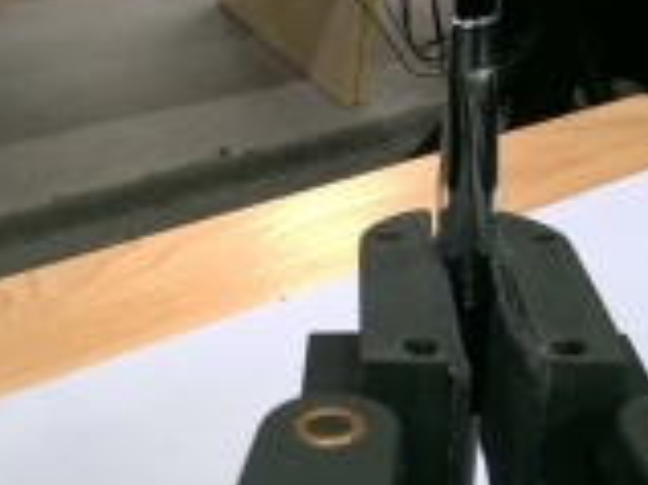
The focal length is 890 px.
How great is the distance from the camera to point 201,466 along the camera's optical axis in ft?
1.13

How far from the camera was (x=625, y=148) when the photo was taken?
0.60m

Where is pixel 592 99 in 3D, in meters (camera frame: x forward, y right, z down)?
(1.591, 0.492, -0.261)

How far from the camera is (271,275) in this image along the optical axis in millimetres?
465

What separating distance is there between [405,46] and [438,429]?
73.77 inches

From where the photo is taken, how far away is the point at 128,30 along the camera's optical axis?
6.570 feet

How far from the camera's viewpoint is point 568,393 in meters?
0.08

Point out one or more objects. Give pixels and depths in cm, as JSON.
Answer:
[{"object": "makeup brush", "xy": [470, 95], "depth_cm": 9.2}]

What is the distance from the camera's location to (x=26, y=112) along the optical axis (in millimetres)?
1690

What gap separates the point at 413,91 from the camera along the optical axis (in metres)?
1.89

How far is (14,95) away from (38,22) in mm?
339

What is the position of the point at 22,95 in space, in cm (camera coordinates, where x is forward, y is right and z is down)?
(173.4, -57.9, -28.4)

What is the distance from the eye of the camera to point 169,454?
0.35m

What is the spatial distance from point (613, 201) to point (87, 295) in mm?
300

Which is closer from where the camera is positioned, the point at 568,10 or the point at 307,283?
the point at 307,283

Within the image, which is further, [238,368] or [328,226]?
[328,226]

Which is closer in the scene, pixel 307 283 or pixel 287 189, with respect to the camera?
pixel 307 283

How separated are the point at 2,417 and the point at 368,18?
4.867ft
